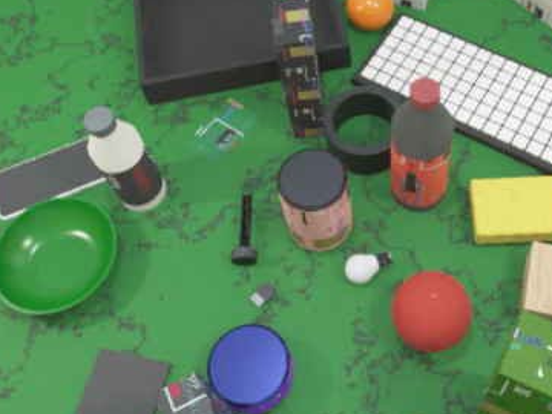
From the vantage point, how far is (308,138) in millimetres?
906

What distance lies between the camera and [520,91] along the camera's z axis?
0.878 m

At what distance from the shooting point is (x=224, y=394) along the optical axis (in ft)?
2.445

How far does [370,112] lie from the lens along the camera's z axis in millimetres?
904

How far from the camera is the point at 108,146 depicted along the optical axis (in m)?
0.779

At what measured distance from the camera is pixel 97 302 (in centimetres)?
84.7

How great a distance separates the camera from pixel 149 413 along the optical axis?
0.779 metres

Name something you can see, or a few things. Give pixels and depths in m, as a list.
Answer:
- can [250,368]: 0.753 m
- tile [121,394]: 0.791 m
- bowl [52,255]: 0.877 m
- bottle [420,147]: 0.716 m

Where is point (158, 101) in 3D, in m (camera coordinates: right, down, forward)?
(-0.150, -0.136, 0.955)

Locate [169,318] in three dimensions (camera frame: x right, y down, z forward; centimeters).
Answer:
(-11.5, 12.0, 82.7)

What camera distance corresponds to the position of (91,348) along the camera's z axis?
82.4cm
